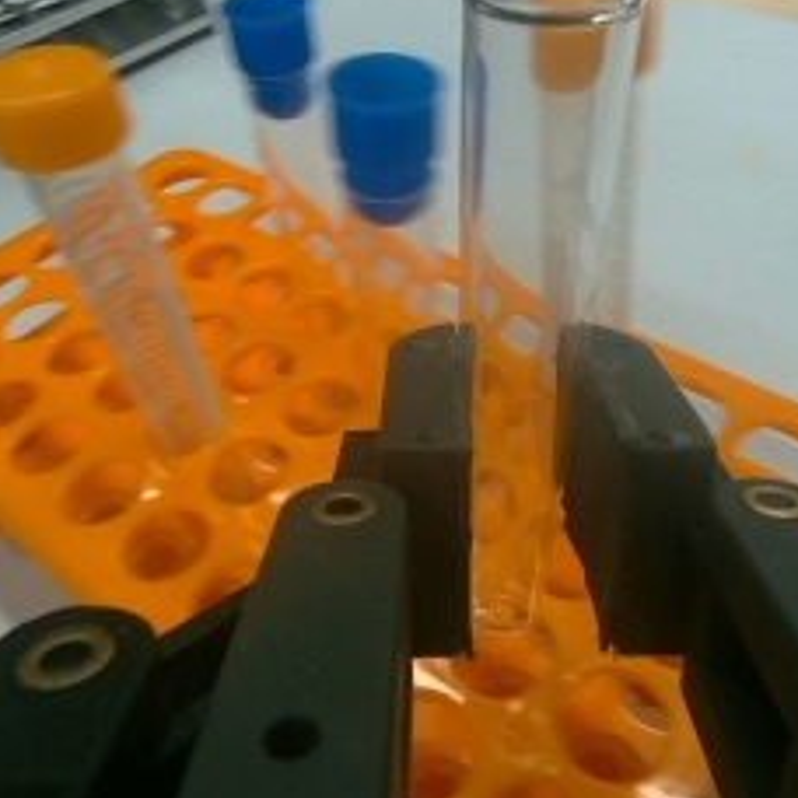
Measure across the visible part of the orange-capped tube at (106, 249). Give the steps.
Real size ≈ 8.3 cm
Edges: (27, 50), (188, 453)
Size in the image = √((188 - 27)² + (453 - 50)²) = 434 px
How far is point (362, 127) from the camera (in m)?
0.100
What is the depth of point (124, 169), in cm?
12.4
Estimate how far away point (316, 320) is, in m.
0.197
